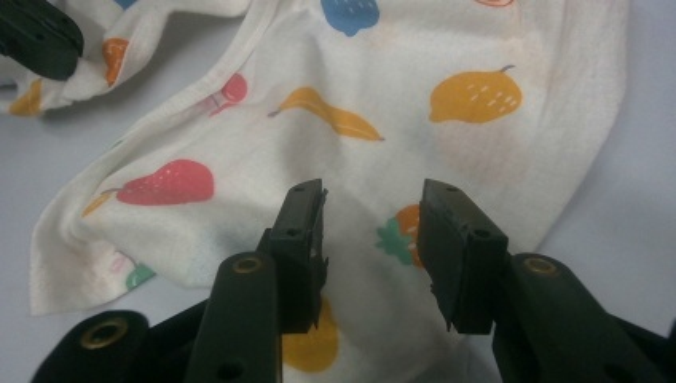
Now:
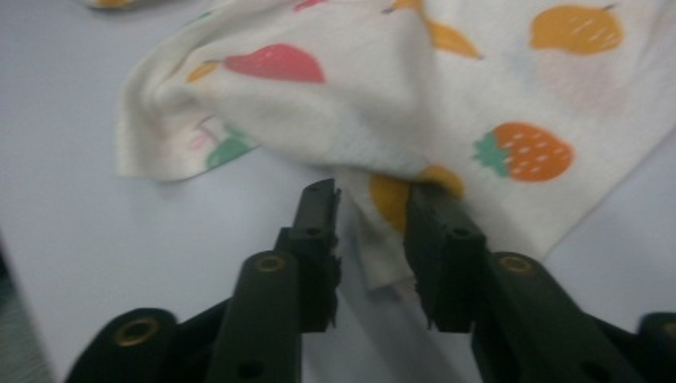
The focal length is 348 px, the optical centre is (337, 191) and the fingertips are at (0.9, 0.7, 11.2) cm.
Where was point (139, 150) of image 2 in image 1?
[51, 286]
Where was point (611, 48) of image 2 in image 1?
[510, 111]
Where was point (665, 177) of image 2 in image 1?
[576, 247]
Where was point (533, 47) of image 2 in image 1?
[433, 120]
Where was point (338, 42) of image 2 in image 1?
[231, 150]
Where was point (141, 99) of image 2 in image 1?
[59, 234]
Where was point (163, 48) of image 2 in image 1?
[72, 186]
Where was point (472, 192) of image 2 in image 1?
[377, 281]
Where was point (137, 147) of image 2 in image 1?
[49, 283]
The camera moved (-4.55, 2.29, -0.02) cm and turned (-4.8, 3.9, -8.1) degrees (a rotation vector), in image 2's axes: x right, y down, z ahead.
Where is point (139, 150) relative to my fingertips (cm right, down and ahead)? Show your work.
Same point in image 1: (51, 286)
Lens distortion: small
Without the rotation = (51, 286) rotated by (4.8, -3.9, 8.1) degrees = (4, 216)
Shift in x = 4 − 139 = -135 px
Pixels from centre = 4 − 337 = -333 px
Depth = (focal length × move right − pixels from centre × move ahead) ÷ shift = (348 × (-4.55) − (-333) × (-0.02)) ÷ (-135) = (-1583.4 − 6.66) ÷ (-135) = -1590.06 ÷ (-135) = 11.8 cm
Right of the camera = (x − centre x) × depth ÷ focal length = (139 − 337) × 11.8 ÷ 348 = -6.7 cm
Down from the camera = (y − centre y) × depth ÷ focal length = (150 − 191) × 11.8 ÷ 348 = -1.4 cm
From the fingertips = (right, down, depth) − fingertips = (-6.7, -1.4, 11.8) − (0.9, 0.7, 11.2) = (-7.6, -2.1, 0.6) cm
Between the fingers? no
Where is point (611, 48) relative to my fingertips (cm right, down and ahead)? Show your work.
Same point in image 1: (510, 111)
Lens distortion: small
Without the rotation = (510, 111) rotated by (4.8, -3.9, 8.1) degrees = (496, 106)
Shift in x = 496 − 611 = -115 px
Pixels from centre = 496 − 337 = 159 px
Depth = (focal length × move right − pixels from centre × move ahead) ÷ shift = (348 × (-4.55) − 159 × (-0.02)) ÷ (-115) = (-1583.4 − (-3.18)) ÷ (-115) = -1580.22 ÷ (-115) = 13.7 cm
Right of the camera = (x − centre x) × depth ÷ focal length = (611 − 337) × 13.7 ÷ 348 = 10.8 cm
Down from the camera = (y − centre y) × depth ÷ focal length = (48 − 191) × 13.7 ÷ 348 = -5.6 cm
From the fingertips = (right, down, depth) − fingertips = (10.8, -5.6, 13.7) − (0.9, 0.7, 11.2) = (9.9, -6.3, 2.5) cm
Between the fingers? no
